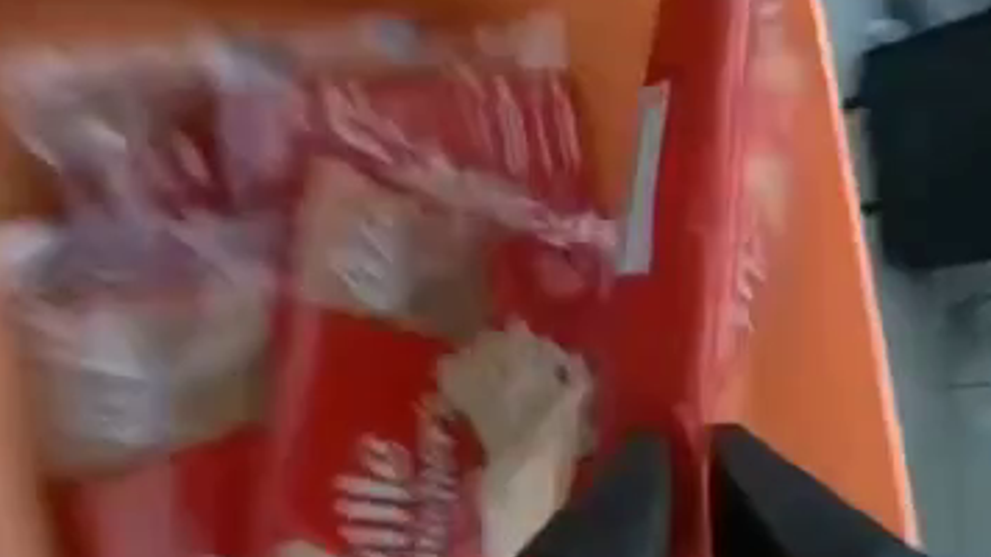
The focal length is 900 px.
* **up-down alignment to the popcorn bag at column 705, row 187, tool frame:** up: 1.2 in
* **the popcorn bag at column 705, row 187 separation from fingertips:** 1.3 in
